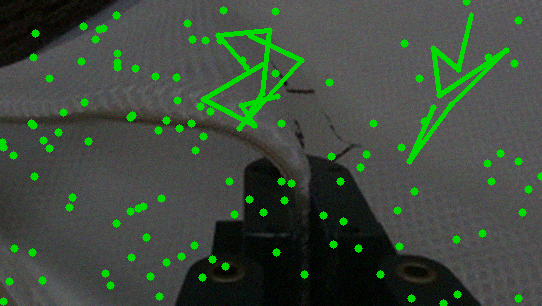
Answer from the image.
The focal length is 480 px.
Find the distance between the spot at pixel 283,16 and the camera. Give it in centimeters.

28.2 cm.

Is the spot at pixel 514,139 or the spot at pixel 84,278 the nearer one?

The spot at pixel 84,278.

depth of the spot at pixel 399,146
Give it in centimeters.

21.1 cm.

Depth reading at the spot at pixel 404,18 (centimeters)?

27.6 cm.

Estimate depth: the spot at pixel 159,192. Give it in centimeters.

20.0 cm.

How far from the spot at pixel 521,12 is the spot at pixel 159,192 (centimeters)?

22.0 cm.

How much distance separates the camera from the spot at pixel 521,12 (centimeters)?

27.1 cm.

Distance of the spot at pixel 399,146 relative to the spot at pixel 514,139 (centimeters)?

5.0 cm.

